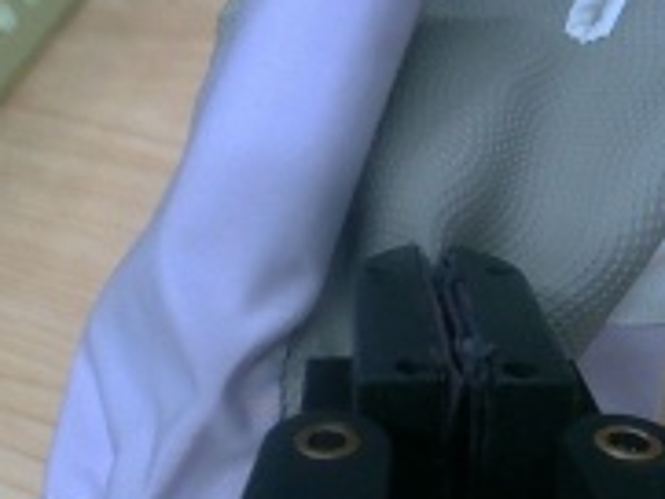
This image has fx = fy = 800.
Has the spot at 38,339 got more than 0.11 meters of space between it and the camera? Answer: yes
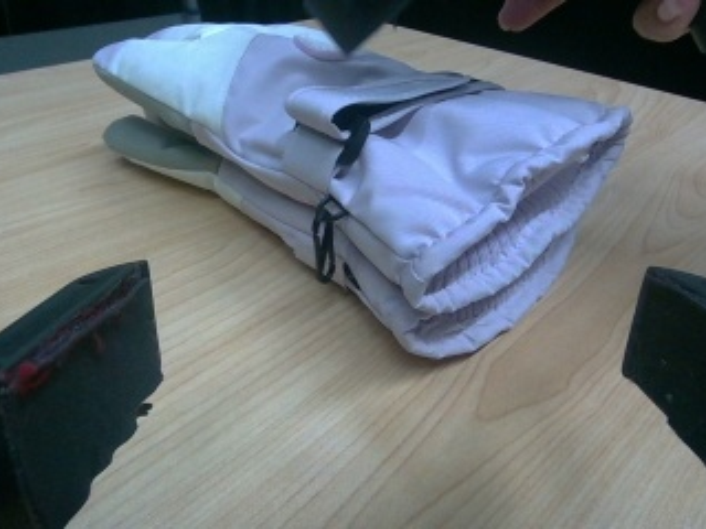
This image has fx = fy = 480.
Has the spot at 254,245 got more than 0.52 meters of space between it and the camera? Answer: no
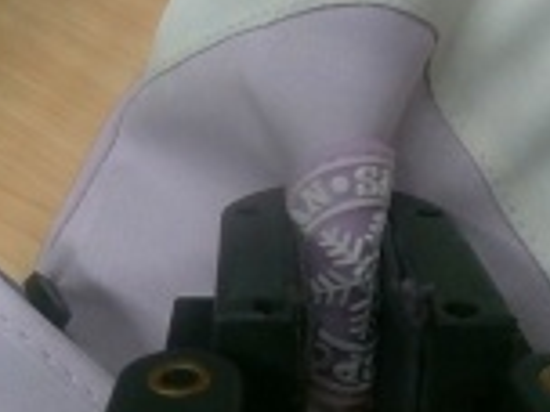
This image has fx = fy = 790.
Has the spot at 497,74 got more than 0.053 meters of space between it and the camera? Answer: yes
